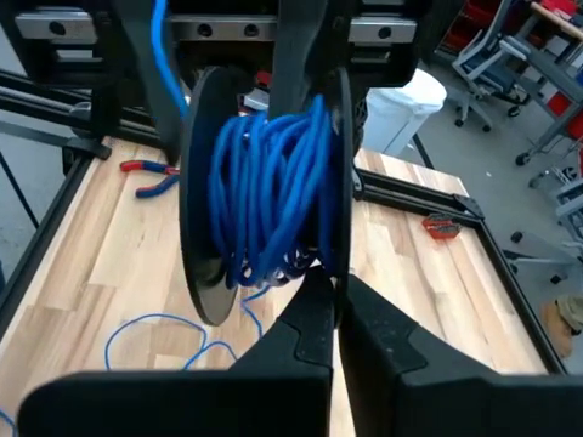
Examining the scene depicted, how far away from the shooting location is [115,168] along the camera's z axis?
0.57 meters

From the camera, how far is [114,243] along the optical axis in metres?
0.49

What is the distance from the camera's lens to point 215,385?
35mm

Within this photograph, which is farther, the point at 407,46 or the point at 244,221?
the point at 407,46

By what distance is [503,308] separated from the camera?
0.66m

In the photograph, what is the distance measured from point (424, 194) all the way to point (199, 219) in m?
0.76

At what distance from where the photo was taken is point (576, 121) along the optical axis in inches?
118.41

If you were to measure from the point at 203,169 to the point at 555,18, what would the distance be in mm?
4110

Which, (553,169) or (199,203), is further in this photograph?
(553,169)

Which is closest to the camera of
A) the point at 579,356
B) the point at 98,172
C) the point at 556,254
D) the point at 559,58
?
the point at 98,172

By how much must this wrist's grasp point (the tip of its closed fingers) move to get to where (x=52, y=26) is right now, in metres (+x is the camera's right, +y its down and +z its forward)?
(-0.105, -0.094, 0.045)

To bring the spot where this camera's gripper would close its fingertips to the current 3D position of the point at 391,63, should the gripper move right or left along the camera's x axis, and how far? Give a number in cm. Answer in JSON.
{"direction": "right", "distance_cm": 3.2}

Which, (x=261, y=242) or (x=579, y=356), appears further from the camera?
(x=579, y=356)

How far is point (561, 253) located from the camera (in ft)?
7.04

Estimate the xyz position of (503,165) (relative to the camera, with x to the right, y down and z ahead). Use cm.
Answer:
(170.7, -42.5, 312.8)

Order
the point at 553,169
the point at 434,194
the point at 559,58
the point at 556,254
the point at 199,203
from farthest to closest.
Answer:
the point at 559,58 → the point at 553,169 → the point at 556,254 → the point at 434,194 → the point at 199,203

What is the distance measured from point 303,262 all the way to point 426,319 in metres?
0.53

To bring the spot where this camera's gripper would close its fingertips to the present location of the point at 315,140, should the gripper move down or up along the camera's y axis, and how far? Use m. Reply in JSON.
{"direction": "up", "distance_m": 0.040}

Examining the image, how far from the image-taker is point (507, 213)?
2.60 meters

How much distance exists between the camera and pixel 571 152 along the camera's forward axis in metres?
3.06

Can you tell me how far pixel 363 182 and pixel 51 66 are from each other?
611mm

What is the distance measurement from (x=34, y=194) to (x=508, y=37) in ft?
11.53

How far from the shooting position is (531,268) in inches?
86.34

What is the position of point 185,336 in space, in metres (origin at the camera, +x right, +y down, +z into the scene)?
(-0.117, 0.131, 0.434)

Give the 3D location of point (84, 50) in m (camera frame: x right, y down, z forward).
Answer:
(-0.085, -0.069, 0.161)

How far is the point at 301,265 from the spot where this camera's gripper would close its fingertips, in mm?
11

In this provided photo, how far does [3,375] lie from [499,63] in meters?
3.85
